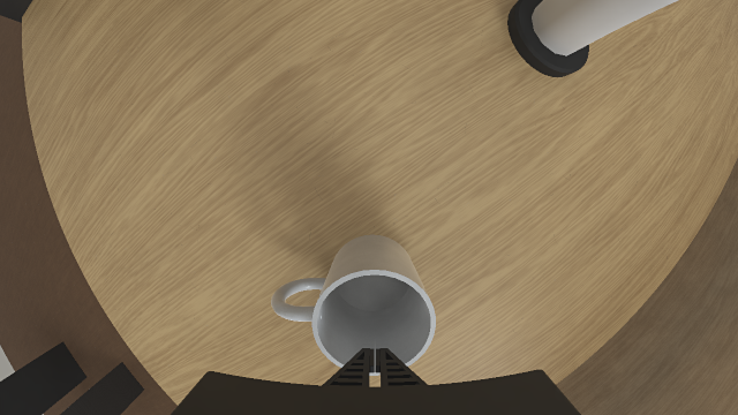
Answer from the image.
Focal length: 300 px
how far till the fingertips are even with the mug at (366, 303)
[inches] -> 4.9 inches
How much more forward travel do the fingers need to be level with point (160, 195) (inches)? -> 4.8 inches
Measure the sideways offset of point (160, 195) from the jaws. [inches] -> left 8.3 inches
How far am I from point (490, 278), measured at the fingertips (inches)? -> 6.7 inches
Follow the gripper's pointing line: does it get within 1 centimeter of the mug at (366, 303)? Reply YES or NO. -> NO
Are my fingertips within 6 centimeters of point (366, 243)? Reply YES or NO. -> NO
